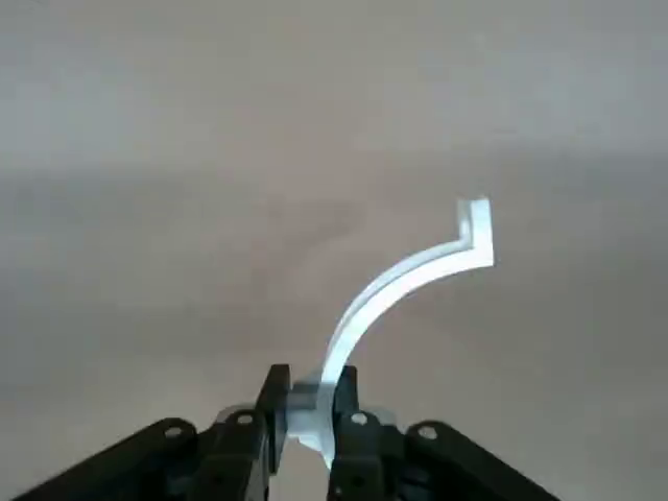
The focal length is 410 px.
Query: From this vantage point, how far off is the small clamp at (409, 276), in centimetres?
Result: About 13.4 centimetres from the camera.
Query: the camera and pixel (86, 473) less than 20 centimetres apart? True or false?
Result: True
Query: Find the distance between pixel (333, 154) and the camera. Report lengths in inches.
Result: Roughly 9.3 inches.
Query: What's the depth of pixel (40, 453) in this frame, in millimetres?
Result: Pixel (40, 453) sits about 279 millimetres away.
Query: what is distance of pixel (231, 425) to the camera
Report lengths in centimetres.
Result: Close to 10.6 centimetres.
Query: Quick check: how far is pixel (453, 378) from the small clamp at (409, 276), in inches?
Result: Around 6.7 inches.
